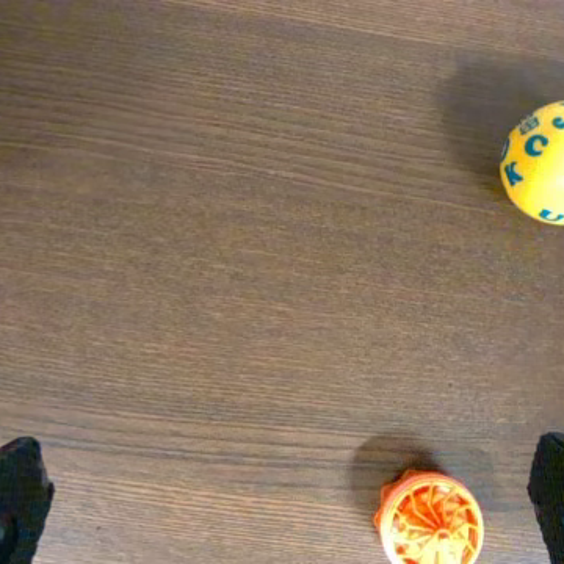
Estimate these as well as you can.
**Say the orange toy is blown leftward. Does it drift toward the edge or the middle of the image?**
The middle

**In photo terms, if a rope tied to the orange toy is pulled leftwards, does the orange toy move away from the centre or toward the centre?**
Toward the centre

